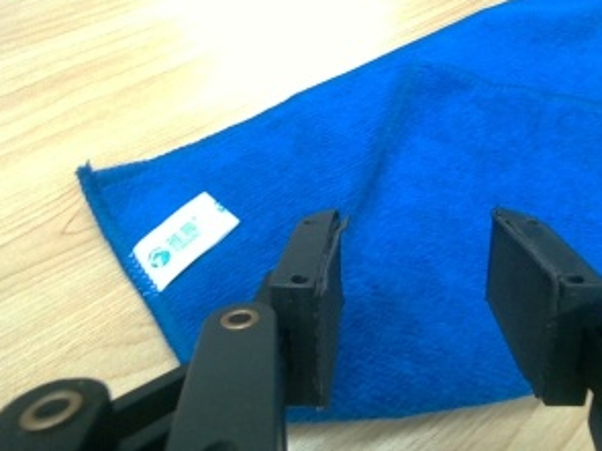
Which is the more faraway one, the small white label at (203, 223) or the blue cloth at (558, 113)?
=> The blue cloth.
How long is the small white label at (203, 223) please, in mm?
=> Roughly 34 millimeters at its longest.
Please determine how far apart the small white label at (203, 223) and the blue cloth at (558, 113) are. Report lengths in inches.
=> Roughly 6.5 inches in a straight line.
